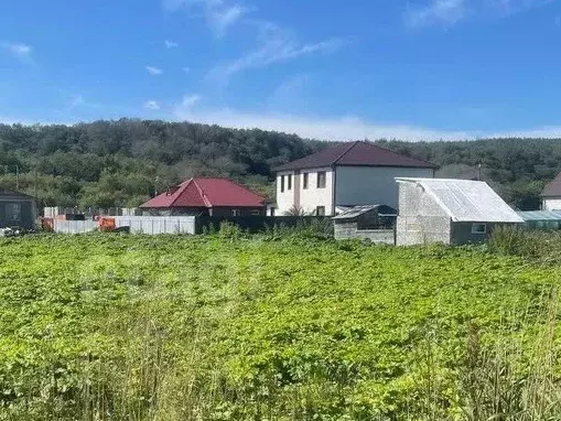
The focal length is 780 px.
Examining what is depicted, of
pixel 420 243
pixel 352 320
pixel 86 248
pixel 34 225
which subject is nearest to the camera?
pixel 352 320

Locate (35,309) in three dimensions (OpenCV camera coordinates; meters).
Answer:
(-4.02, 1.61, 12.34)

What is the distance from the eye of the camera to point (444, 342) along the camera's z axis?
7478 millimetres

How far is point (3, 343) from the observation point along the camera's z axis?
29.4 feet

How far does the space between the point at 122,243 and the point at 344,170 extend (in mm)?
20325

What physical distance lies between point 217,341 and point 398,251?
2181 cm

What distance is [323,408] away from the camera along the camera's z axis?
21.8ft

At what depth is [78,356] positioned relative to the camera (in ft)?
23.1

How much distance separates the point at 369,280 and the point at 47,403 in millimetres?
14808

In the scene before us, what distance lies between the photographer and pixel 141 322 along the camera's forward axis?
4.05m

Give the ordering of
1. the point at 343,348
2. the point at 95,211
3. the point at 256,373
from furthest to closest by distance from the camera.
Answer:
the point at 95,211, the point at 343,348, the point at 256,373

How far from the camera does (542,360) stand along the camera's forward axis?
368 cm

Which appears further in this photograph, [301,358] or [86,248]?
[86,248]

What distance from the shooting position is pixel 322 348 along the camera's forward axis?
31.6 feet

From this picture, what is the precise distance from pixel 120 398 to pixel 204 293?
7.58 m

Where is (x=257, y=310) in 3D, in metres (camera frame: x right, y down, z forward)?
(-0.39, 1.68, 13.08)

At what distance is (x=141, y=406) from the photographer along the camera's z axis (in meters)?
3.89

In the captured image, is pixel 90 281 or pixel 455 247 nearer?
pixel 90 281

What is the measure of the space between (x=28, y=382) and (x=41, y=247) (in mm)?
25978

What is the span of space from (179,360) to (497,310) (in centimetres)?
973

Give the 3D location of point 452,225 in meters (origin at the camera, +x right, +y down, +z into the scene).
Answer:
(7.36, 0.72, 35.22)

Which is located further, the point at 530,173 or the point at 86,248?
the point at 530,173

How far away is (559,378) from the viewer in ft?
13.3
